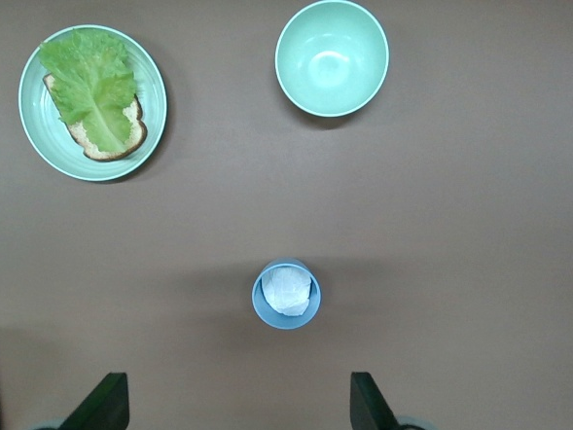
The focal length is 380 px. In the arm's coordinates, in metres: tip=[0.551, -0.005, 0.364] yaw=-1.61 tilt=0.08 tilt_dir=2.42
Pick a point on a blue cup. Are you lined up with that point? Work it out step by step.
Blue cup: pixel (271, 316)
Spot straight below the gripper: (271, 241)
Error right in the picture ≈ 0.002 m
Error up in the picture ≈ -0.084 m
Picture right, in the arm's axes = (cos(yaw), sin(yaw)) = (cos(-1.61), sin(-1.61)) = (-0.039, -0.999)
Picture up, in the arm's axes = (-sin(yaw), cos(yaw)) = (0.999, -0.039)
Move = error right × picture right + error up × picture up = 0.002 × (-0.039, -0.999) + (-0.084) × (0.999, -0.039) = (-0.084, 0.001) m
Target = tip + move = (0.551, -0.005) + (-0.084, 0.001) = (0.467, -0.004) m
Length of the move = √((-0.084)² + 0.001²) = 0.084 m
Lined up (within 0.02 m)? 0.084 ≥ 0.02, so no
